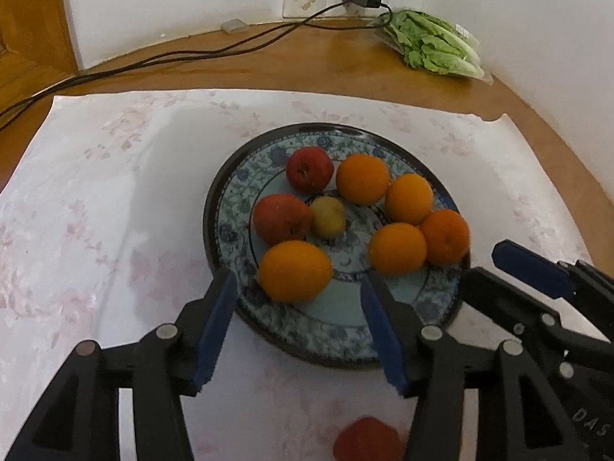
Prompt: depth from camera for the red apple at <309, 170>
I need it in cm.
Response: 17.9 centimeters.

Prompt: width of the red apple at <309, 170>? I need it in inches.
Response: 1.2 inches.

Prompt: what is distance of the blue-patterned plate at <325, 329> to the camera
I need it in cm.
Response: 14.2 centimeters.

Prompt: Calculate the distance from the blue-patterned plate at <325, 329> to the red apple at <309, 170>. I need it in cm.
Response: 9.5 centimeters.

